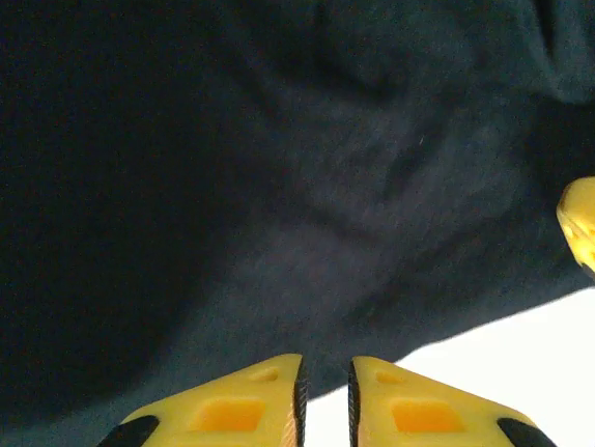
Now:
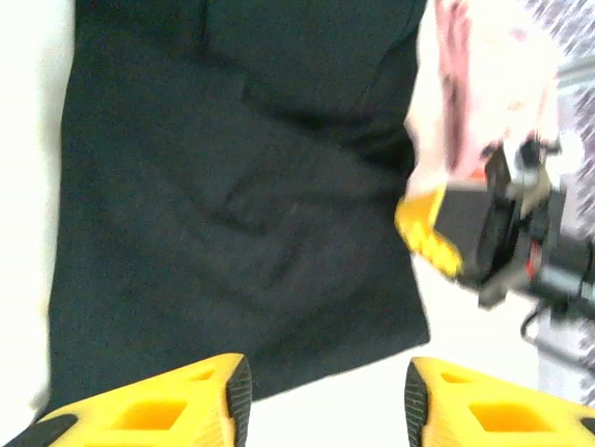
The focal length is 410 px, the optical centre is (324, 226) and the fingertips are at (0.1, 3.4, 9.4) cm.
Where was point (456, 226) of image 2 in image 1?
out of view
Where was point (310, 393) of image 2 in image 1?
[437, 353]
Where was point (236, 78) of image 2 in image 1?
out of view
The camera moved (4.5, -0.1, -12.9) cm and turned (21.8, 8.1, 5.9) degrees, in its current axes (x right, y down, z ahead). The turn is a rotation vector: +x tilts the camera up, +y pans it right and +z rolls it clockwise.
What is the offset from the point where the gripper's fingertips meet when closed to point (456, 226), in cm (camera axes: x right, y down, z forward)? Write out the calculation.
Same point in image 1: out of view, so can't triangulate
Depth ≈ 27.8 cm
Right of the camera = (x - centre x) · depth / focal length = (456 - 324) · 27.8 / 410 = 9.0 cm
Down from the camera = (y - centre y) · depth / focal length = (226 - 226) · 27.8 / 410 = 0.0 cm
From the fingertips = (right, down, depth) - fingertips = (9.0, 0.0, 27.8) - (0.1, 3.4, 9.4) = (8.9, -3.4, 18.4) cm
Between the fingers? no
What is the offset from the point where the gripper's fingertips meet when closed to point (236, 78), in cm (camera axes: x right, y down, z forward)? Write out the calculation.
Same point in image 1: out of view, so can't triangulate
Depth ≈ 27.0 cm
Right of the camera = (x - centre x) · depth / focal length = (236 - 324) · 27.0 / 410 = -5.8 cm
Down from the camera = (y - centre y) · depth / focal length = (78 - 226) · 27.0 / 410 = -9.7 cm
From the fingertips = (right, down, depth) - fingertips = (-5.8, -9.7, 27.0) - (0.1, 3.4, 9.4) = (-5.9, -13.1, 17.6) cm
Between the fingers? no
